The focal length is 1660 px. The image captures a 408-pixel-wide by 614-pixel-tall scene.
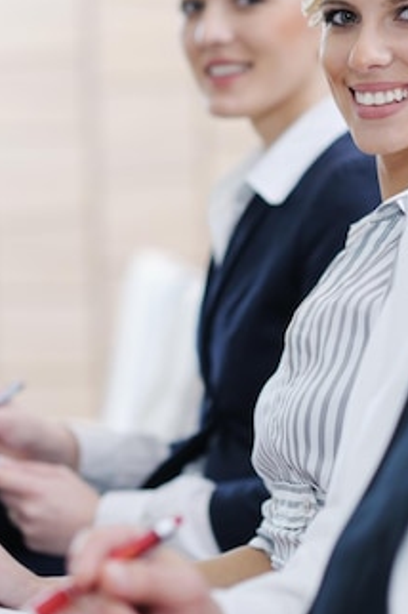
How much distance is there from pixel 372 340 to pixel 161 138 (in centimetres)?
445

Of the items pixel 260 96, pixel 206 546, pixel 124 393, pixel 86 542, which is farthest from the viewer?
pixel 124 393

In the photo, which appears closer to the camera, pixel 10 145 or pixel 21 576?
pixel 21 576

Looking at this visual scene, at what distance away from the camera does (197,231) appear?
5793mm

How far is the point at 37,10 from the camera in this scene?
5.70 m

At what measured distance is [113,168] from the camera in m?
5.75

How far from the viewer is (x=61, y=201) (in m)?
5.75

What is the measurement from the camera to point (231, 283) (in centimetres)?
222

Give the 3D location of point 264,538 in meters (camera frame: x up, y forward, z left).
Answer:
(-0.24, 1.70, -0.06)

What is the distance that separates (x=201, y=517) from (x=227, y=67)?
2.59 feet

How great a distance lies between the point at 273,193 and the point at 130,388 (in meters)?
1.74

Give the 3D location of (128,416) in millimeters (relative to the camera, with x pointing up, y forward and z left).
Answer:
(-247, 3777, 170)

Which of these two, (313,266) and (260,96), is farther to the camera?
(260,96)

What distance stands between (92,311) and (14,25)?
1.03m

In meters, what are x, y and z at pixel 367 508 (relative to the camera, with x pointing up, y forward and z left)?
(-0.14, 1.19, -0.12)

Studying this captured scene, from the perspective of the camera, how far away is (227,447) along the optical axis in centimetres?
215

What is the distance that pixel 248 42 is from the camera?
8.14 feet

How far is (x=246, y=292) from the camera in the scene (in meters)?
2.14

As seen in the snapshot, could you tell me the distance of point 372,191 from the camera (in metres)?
1.99

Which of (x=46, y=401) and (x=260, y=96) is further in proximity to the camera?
(x=46, y=401)

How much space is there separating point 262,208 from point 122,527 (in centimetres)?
105

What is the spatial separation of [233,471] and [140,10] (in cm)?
380

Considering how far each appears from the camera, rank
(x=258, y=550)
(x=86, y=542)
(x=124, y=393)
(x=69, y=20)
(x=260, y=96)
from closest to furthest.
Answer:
(x=86, y=542) → (x=258, y=550) → (x=260, y=96) → (x=124, y=393) → (x=69, y=20)
